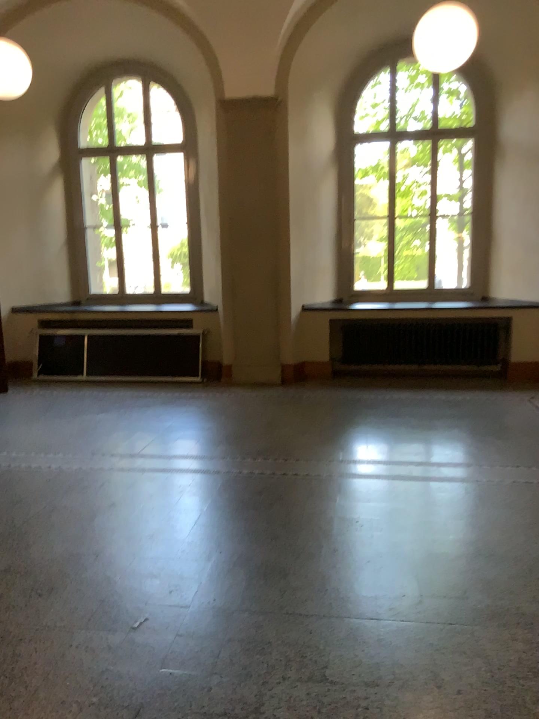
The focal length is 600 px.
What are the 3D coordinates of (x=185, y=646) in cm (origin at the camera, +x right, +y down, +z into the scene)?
(-32, 114, 231)

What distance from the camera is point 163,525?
3355 mm

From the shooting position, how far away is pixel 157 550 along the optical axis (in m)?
3.06

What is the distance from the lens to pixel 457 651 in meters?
2.24

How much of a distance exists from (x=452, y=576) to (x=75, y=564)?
1803mm

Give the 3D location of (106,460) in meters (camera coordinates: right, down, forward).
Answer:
(-1.20, 0.81, 4.44)

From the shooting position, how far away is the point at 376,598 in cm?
259

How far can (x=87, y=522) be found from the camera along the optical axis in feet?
11.2

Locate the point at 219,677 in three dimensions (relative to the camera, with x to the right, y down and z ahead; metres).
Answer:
(-0.18, 1.17, 2.14)

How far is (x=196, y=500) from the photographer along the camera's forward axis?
3.71 meters

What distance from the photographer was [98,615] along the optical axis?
99.0 inches

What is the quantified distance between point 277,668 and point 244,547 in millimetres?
929

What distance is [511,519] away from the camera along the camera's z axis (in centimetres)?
332

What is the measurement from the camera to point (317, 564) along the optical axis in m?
2.90

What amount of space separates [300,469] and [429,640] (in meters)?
1.98
